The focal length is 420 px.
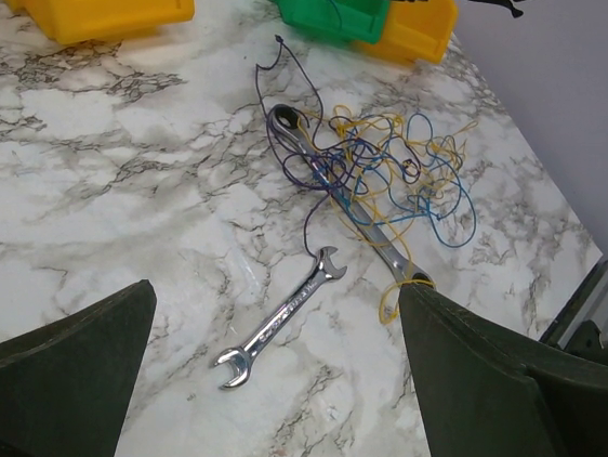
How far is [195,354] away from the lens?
26.3 centimetres

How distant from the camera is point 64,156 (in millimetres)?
274

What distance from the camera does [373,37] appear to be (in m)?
0.50

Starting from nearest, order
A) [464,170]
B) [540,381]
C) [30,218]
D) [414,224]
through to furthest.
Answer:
[540,381]
[30,218]
[414,224]
[464,170]

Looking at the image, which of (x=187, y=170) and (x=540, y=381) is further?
(x=187, y=170)

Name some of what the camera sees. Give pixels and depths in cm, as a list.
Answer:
- small wrench [281, 320]: 30.5 cm
- long silver wrench [345, 203]: 39.2 cm

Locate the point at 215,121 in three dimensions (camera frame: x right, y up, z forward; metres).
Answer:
(-0.074, 0.089, 0.358)

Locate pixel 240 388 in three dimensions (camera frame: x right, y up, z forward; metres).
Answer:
(-0.041, -0.103, 0.269)

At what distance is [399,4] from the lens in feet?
2.02

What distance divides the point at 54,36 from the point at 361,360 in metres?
0.32

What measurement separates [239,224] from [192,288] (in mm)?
66

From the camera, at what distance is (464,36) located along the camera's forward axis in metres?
0.74

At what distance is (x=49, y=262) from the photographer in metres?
0.24

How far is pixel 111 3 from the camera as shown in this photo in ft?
0.98

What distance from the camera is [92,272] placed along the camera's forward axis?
252 millimetres

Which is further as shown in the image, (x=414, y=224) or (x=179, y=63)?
(x=414, y=224)

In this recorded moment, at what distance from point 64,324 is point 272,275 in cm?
22.2

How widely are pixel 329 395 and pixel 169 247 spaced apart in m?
0.15
